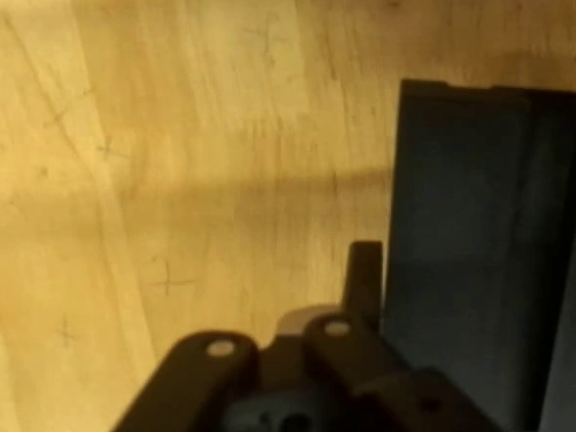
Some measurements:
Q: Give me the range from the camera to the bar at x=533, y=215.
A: Roughly 14.0 cm
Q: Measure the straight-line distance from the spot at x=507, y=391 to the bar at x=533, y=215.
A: Roughly 4.1 cm
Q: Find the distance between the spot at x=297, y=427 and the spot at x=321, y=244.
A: Roughly 16.0 cm
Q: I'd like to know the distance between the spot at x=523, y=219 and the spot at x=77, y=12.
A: Roughly 18.4 cm
